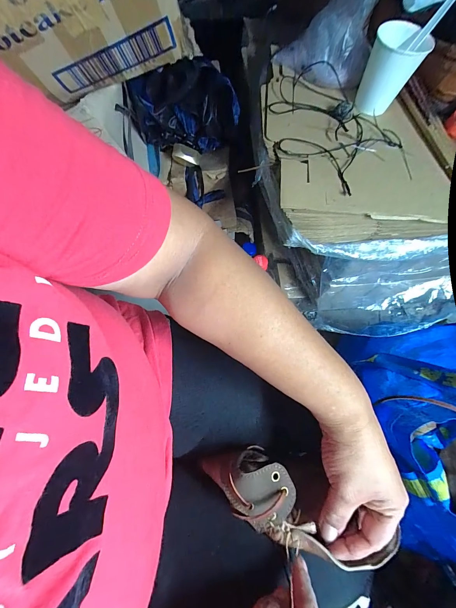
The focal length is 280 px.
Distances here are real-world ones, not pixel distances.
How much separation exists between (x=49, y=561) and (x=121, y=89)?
52.4 cm

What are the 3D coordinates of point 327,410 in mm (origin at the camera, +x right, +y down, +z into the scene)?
(81, 86, 228)

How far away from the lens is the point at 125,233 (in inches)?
6.48

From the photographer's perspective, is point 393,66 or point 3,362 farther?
point 393,66

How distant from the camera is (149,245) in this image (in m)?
0.181

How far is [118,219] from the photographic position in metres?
0.162

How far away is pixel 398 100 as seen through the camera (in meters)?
0.423

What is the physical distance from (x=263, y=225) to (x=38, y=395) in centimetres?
59.5

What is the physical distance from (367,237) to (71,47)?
44.1cm

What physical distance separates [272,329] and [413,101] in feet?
1.507

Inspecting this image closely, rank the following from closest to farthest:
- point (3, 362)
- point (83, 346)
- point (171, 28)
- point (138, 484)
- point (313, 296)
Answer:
point (3, 362), point (83, 346), point (138, 484), point (171, 28), point (313, 296)

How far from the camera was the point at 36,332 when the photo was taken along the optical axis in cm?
12.8

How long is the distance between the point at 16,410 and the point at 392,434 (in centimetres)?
36.4

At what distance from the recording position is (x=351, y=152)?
1.320 ft

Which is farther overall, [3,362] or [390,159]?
[390,159]

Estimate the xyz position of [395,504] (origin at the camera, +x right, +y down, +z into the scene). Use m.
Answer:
(0.135, 0.162, 0.226)

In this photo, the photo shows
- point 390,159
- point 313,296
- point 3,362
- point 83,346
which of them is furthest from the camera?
point 313,296

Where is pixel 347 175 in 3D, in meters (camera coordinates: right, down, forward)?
(0.164, -0.177, 0.385)

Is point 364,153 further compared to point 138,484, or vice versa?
point 364,153

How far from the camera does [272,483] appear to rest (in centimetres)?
25.9

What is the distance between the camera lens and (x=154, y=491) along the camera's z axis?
218 millimetres

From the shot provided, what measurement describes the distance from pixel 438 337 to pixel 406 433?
0.276 meters

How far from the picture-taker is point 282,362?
0.224 m
